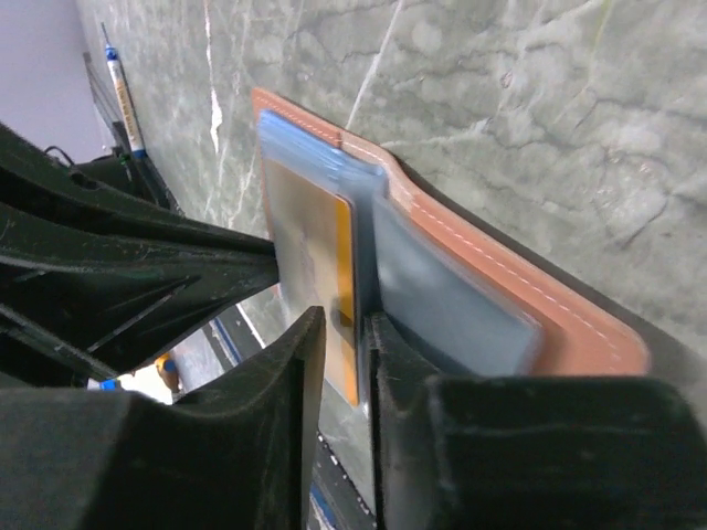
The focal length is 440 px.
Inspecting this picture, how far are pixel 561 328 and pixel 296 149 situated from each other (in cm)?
10.3

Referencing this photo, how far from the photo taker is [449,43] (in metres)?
0.097

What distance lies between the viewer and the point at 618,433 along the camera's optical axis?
3.2 centimetres

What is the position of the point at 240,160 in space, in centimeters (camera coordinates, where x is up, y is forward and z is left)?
(5.3, 22.7, 6.4)

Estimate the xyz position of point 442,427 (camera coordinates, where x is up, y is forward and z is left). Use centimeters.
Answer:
(-1.2, 3.2, -0.6)

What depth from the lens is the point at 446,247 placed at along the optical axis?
0.362 ft

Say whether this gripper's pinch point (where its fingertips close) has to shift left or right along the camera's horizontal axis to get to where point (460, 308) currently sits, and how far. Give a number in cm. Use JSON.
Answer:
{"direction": "right", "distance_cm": 2.8}

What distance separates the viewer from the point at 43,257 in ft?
0.427

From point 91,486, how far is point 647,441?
4.0cm

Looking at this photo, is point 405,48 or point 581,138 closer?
point 581,138

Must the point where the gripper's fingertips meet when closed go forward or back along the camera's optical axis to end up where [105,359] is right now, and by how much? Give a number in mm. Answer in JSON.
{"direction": "forward", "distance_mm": 22}

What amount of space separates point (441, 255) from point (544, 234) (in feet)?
0.090

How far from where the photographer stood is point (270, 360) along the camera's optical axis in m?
0.098

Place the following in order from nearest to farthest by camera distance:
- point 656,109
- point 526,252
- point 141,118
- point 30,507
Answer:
point 30,507 < point 656,109 < point 526,252 < point 141,118

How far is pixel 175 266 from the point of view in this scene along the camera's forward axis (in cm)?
16.1

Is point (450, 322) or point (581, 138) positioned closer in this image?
point (581, 138)

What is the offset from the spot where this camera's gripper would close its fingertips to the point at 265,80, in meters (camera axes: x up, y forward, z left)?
(0.091, 0.027, 0.036)

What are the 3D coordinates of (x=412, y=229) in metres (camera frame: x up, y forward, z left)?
(0.009, 0.117, -0.014)

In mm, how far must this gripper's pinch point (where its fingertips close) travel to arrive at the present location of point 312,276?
24

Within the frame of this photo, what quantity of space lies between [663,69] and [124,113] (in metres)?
0.484

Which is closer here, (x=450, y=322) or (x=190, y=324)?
(x=450, y=322)

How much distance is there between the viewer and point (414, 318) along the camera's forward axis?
12.6 centimetres

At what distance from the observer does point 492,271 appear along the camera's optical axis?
0.101 meters

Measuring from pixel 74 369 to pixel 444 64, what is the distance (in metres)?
0.172

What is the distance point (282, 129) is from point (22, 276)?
9.8 cm

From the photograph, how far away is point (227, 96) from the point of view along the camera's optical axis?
8.51 inches

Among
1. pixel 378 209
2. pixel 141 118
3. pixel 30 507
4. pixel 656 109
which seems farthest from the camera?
pixel 141 118
